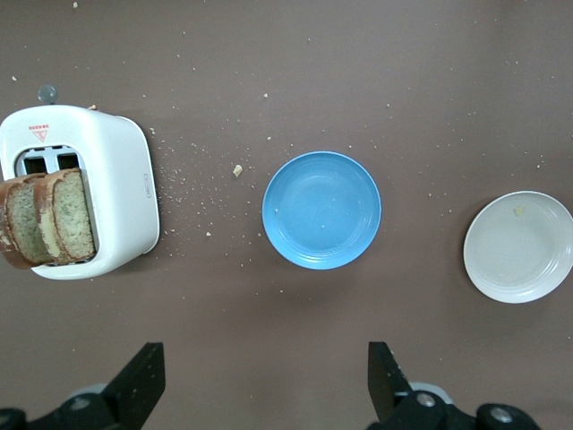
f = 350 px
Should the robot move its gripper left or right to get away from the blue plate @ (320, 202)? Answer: Left.
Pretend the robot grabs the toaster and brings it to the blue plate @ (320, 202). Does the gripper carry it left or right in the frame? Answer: Right.
